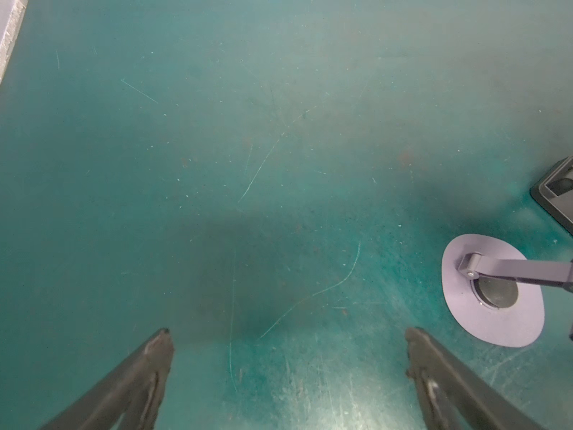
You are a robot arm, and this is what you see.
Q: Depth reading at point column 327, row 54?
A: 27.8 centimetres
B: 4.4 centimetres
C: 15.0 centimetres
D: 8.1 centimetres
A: A: 27.8 centimetres
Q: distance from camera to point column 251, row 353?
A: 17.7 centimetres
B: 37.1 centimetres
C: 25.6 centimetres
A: A: 17.7 centimetres
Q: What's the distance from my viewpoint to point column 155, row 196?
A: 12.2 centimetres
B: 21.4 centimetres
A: B: 21.4 centimetres
